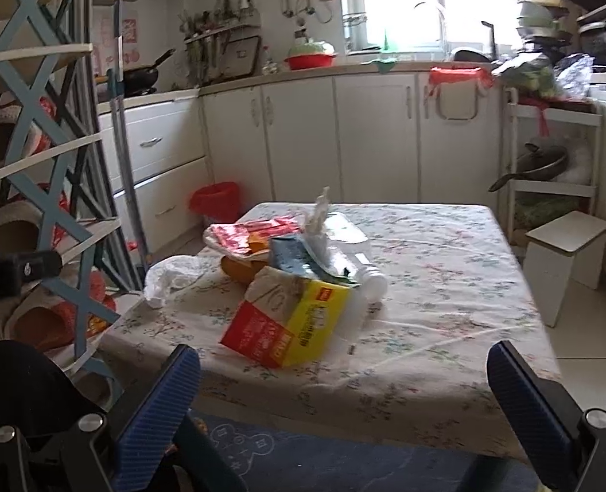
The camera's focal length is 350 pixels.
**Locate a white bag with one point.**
(x=169, y=280)

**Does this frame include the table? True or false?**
True.

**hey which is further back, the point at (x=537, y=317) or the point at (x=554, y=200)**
The point at (x=554, y=200).

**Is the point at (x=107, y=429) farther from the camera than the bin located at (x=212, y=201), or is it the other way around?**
The bin located at (x=212, y=201).

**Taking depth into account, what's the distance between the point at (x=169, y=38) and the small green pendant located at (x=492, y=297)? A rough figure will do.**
I don't see a small green pendant.

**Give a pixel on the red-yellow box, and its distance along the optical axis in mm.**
(x=285, y=320), 338mm

